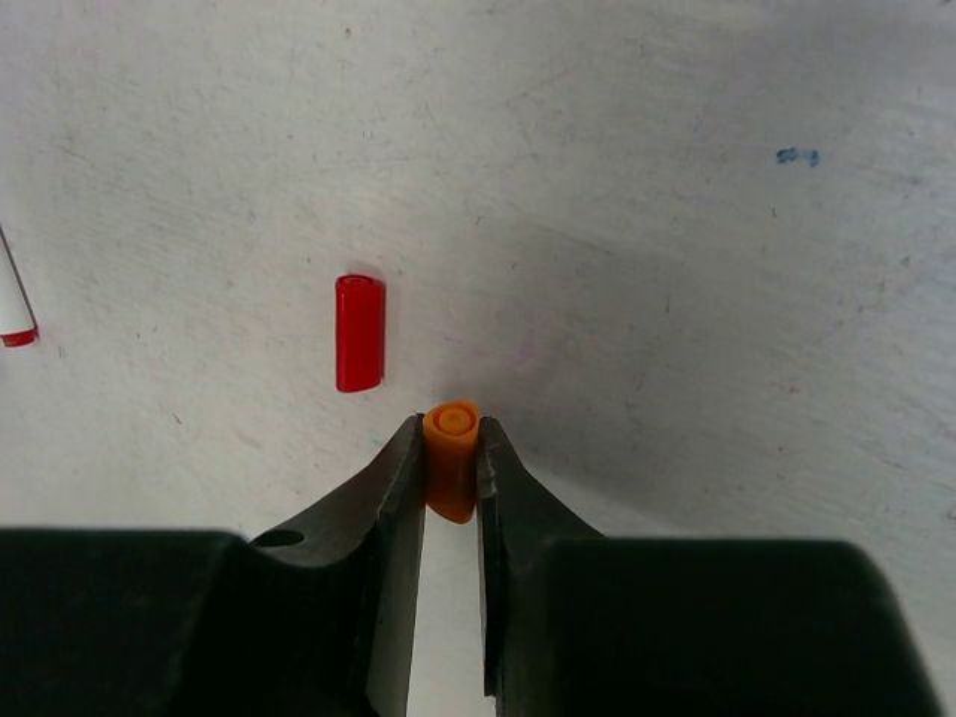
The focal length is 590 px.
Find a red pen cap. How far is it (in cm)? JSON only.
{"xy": [360, 295], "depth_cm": 15.0}
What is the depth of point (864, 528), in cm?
12.4
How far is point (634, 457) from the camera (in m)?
0.141
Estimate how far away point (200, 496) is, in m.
0.238
